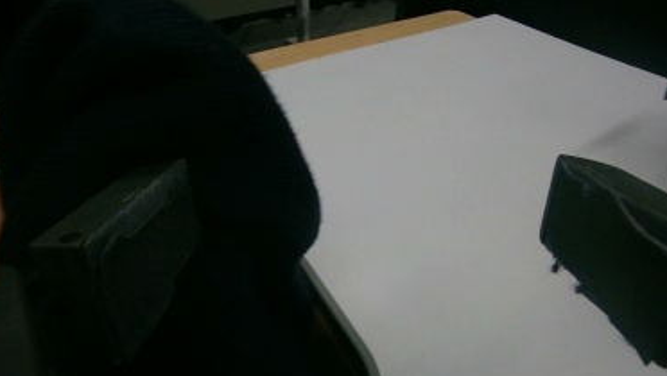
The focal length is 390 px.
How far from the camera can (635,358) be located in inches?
10.01

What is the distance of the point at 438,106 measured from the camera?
19.41 inches

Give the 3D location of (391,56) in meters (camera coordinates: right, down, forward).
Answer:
(0.090, -0.204, 0.599)

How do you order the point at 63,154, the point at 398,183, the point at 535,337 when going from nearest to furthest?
the point at 63,154 < the point at 535,337 < the point at 398,183

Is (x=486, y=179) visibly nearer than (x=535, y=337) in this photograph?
No

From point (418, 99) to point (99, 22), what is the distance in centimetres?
45.5

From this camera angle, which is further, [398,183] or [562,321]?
[398,183]

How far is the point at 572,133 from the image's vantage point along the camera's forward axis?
458 millimetres

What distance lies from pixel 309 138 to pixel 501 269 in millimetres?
232

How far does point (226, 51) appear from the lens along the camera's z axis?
96 mm

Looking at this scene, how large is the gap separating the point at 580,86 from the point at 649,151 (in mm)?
152

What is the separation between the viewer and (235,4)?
175.1cm

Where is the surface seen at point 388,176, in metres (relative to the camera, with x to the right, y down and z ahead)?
(0.054, -0.011, 0.384)

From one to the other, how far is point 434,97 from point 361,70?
11.7cm

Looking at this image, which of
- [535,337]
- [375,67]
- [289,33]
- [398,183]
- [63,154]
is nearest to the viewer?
[63,154]

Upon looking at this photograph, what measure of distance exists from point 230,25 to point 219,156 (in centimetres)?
225.5

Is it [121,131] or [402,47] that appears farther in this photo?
[402,47]

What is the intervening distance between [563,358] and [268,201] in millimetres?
246

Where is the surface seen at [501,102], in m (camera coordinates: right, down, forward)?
(0.221, -0.112, 0.506)

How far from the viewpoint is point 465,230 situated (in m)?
0.335

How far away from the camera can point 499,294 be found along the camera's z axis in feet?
0.940

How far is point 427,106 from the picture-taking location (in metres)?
0.492

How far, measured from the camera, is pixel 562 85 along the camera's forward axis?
550 mm
